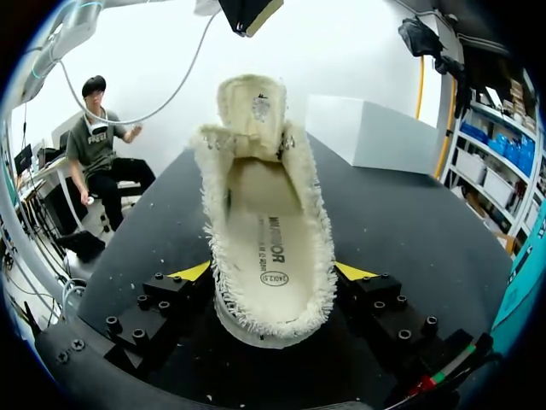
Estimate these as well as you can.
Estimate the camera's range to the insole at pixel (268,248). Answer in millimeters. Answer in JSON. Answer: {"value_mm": 119}
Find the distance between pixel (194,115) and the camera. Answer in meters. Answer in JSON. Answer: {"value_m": 1.28}
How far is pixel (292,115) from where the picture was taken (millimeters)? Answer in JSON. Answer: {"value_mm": 1393}
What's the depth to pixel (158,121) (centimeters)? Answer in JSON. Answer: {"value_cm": 124}
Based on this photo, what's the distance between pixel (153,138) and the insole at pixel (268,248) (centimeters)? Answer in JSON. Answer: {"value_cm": 173}
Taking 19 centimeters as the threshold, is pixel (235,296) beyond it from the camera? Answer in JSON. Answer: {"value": false}
